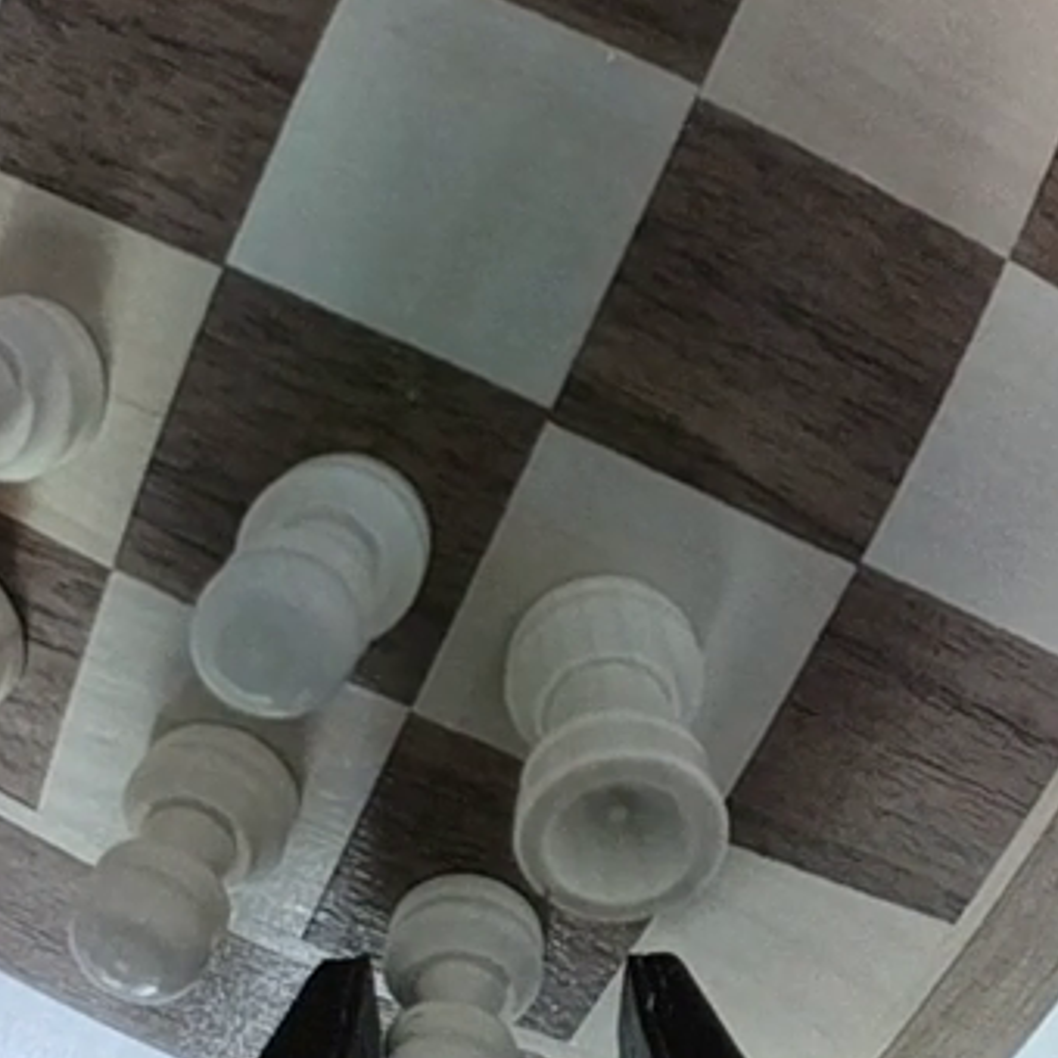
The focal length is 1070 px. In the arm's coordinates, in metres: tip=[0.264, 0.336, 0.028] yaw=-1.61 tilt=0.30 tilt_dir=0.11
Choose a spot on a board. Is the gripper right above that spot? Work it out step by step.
Board: pixel (468, 163)
Spot straight below the gripper: (499, 1004)
Offset right in the picture ≈ -0.001 m
Offset up in the picture ≈ 0.077 m
Picture right, in the arm's axes = (cos(yaw), sin(yaw)) = (cos(-1.61), sin(-1.61)) = (-0.039, -0.999)
Picture up, in the arm's axes = (-sin(yaw), cos(yaw)) = (0.999, -0.039)
Move = offset right × picture right + offset up × picture up = -0.001 × (-0.039, -0.999) + 0.077 × (0.999, -0.039) = (0.077, -0.002) m
Target = tip + move = (0.264, 0.336) + (0.077, -0.002) = (0.341, 0.334) m
Distance to move = √(0.077² + (-0.002)²) = 0.077 m
Lined up (within 0.02 m)? 0.077 ≥ 0.02, so no
